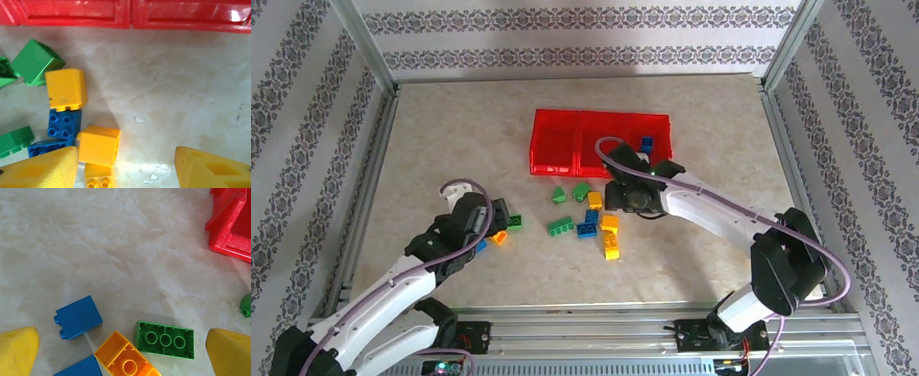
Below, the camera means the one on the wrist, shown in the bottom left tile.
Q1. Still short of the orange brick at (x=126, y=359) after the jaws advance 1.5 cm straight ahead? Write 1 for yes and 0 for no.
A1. 1

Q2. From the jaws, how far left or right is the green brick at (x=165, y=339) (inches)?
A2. 1.9 in right.

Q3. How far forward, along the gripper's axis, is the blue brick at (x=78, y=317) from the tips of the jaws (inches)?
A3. 2.5 in.

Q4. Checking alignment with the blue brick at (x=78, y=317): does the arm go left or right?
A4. Left.

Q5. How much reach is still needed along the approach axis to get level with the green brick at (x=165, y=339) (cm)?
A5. 6.7 cm.

